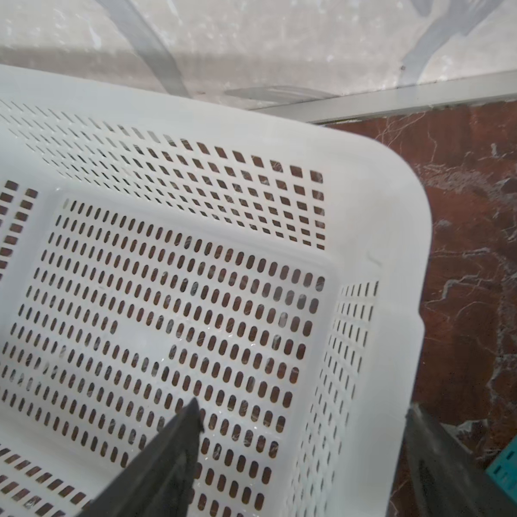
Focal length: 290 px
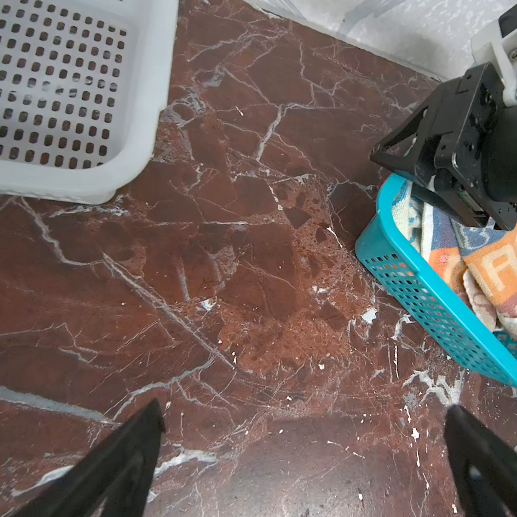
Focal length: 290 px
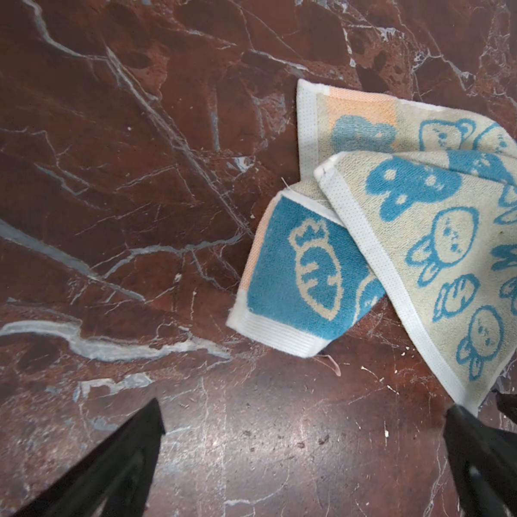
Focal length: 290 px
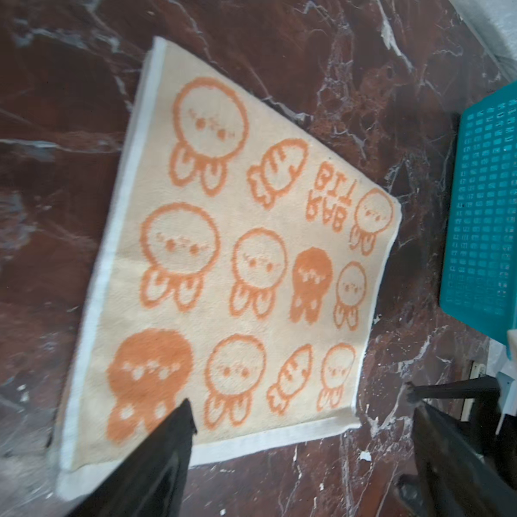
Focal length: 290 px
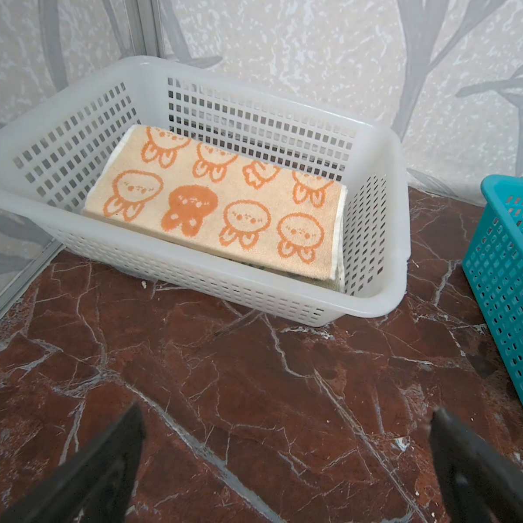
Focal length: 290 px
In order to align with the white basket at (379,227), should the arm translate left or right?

Right

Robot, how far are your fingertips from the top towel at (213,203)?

About 25.4 cm

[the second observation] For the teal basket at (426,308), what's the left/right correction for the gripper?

12.9 cm to the right

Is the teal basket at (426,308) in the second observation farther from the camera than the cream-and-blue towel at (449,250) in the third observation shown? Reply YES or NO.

YES

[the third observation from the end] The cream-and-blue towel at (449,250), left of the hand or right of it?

Right

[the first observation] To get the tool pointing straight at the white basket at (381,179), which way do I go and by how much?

3.5 cm to the right and 6.0 cm up

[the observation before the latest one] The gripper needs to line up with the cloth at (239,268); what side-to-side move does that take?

4.6 cm to the left

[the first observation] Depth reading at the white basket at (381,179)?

About 12.2 cm

